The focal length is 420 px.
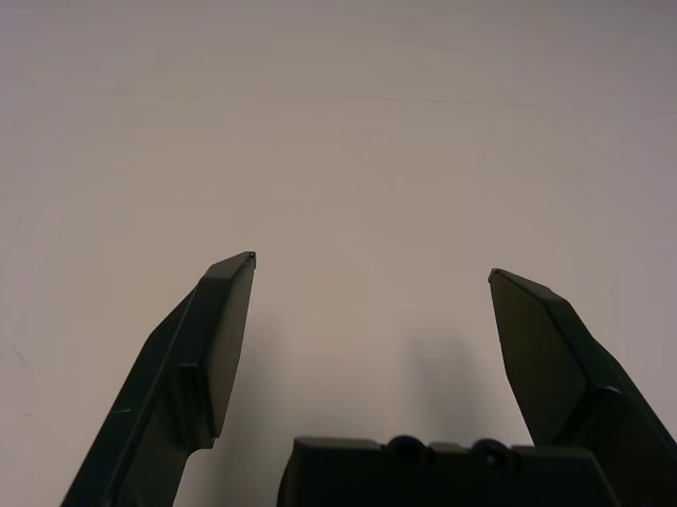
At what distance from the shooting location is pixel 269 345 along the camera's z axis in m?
0.172

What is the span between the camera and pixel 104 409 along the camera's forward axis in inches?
5.94

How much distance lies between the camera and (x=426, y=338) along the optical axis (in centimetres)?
17.9

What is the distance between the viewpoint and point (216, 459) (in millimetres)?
146

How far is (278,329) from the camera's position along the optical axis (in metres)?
0.177

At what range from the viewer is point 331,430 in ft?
0.508

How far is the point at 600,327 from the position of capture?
18.8 centimetres
